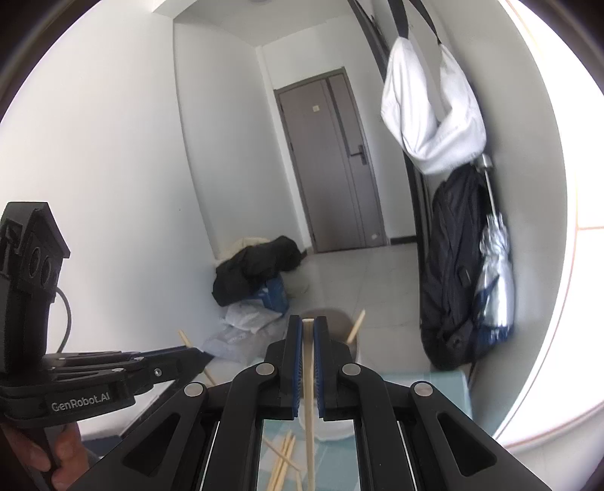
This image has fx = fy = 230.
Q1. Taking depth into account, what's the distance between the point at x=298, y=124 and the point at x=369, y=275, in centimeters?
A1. Roughly 174.0 cm.

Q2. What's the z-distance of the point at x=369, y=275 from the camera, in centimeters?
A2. Roughly 181.0 cm.

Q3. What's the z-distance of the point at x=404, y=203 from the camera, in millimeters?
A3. Roughly 2163 mm.

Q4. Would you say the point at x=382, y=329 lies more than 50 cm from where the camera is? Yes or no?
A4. Yes.

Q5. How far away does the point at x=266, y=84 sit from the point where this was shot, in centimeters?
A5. Roughly 205.8 cm.

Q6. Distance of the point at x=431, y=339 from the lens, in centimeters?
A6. Roughly 44.4 cm.

